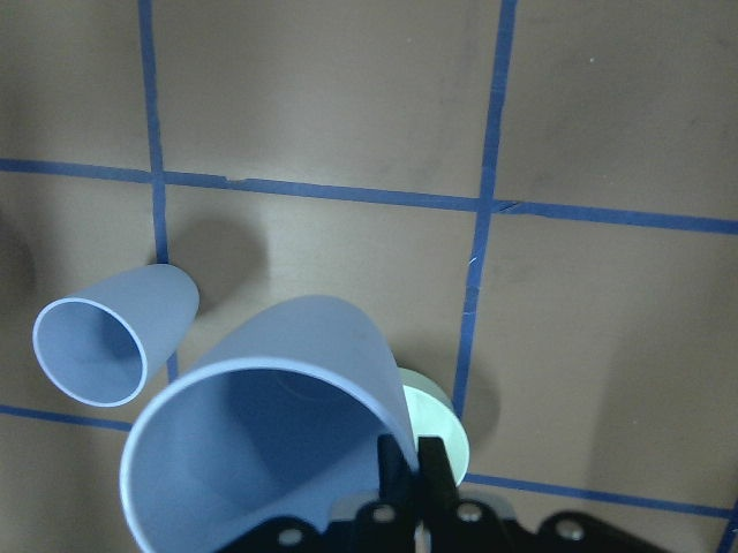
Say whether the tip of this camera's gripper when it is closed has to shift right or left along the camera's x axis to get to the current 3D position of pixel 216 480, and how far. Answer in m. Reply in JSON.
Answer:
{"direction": "left", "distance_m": 0.067}

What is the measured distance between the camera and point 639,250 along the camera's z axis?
0.371 m

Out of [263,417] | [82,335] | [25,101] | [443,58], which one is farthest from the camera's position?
[25,101]

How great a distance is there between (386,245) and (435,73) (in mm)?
124

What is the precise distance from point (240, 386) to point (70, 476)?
42.0 centimetres

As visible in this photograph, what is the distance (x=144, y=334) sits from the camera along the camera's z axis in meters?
0.336

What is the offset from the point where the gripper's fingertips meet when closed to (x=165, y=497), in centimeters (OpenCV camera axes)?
(-7.5, 0.9, 0.4)

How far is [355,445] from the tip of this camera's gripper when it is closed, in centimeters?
6.5

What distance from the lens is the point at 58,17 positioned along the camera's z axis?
0.373m

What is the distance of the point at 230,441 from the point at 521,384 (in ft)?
0.910

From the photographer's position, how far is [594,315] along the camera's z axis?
15.41 inches

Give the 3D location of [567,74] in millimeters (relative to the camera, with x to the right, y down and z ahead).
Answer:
(122, -127, 339)

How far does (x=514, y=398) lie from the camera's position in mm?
425

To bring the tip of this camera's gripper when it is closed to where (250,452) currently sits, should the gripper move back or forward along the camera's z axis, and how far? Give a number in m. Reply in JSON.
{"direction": "forward", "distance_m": 0.047}

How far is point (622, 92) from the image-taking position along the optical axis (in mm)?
337

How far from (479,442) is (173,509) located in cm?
32.5

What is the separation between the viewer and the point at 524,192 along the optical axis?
36.8 cm

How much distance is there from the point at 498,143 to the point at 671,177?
11.6 centimetres

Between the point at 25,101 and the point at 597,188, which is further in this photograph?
the point at 25,101

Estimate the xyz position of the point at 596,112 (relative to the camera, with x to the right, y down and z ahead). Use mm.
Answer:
(143, -104, 344)

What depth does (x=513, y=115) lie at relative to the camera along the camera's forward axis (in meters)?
0.352

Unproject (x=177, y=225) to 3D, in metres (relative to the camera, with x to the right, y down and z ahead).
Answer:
(-0.155, -0.037, 0.415)

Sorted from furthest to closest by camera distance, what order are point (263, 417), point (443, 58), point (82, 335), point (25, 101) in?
point (25, 101), point (82, 335), point (443, 58), point (263, 417)

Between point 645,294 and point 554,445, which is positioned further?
point 554,445

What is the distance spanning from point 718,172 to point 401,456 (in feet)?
1.044

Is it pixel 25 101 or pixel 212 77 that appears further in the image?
pixel 25 101

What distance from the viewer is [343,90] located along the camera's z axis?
362 millimetres
